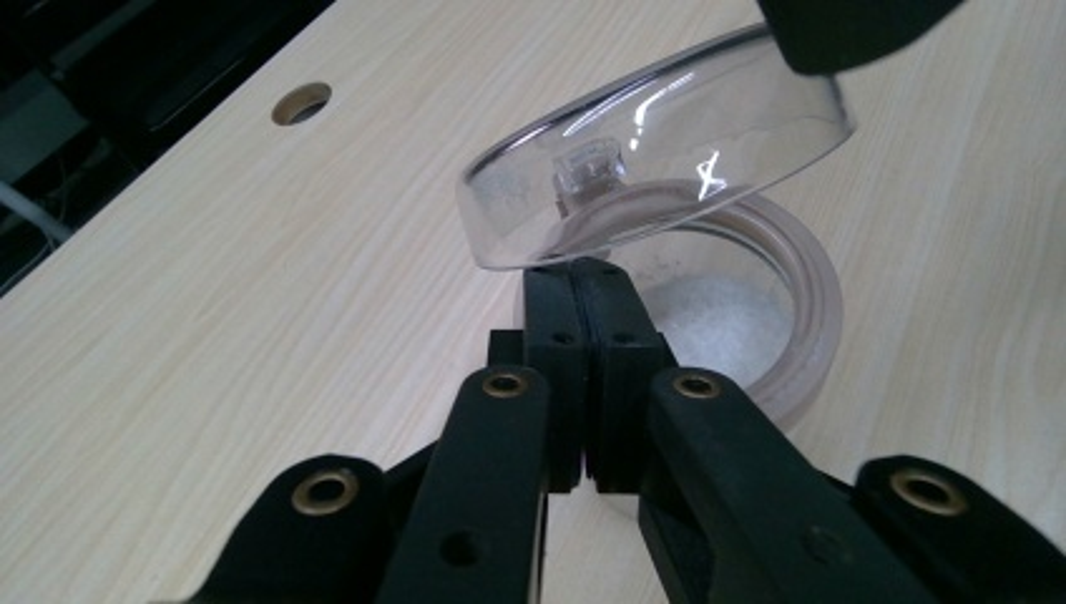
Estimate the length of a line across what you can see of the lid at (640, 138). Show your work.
True size ≈ 2.6 cm
Opposite edges: (616, 83), (678, 221)
Size in the image = √((678 − 616)² + (221 − 83)²) = 151 px
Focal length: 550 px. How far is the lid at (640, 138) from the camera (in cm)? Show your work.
Depth = focal length × true size / size in the image = 550 × 2.6 / 151 = 9.5 cm
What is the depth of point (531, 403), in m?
0.07
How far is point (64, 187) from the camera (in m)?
1.48
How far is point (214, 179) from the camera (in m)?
0.38
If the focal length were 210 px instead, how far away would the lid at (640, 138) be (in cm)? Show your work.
Depth = focal length × true size / size in the image = 210 × 2.6 / 151 = 3.6 cm
